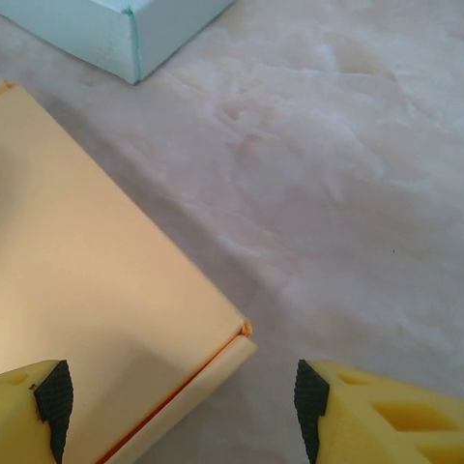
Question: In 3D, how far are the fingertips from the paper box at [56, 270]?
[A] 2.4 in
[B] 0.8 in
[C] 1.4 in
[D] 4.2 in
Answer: A

